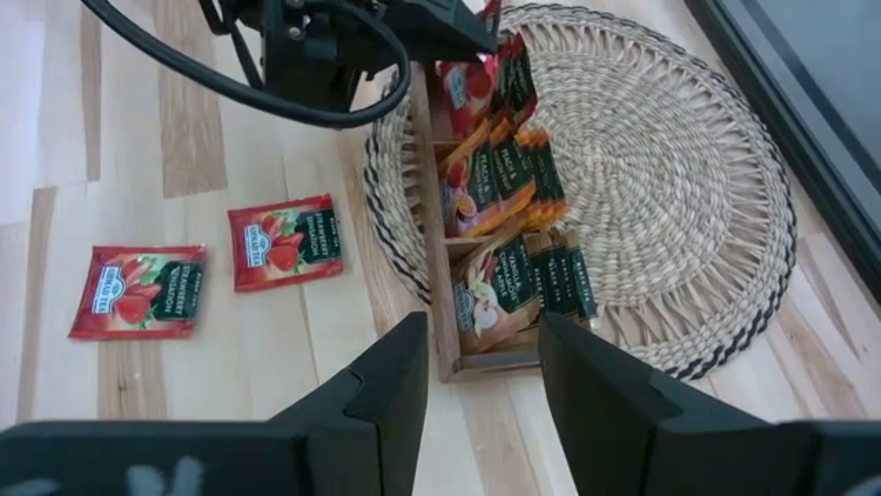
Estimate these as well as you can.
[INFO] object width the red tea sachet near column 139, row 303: 76 millimeters
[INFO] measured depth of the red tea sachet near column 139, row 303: 297 millimeters
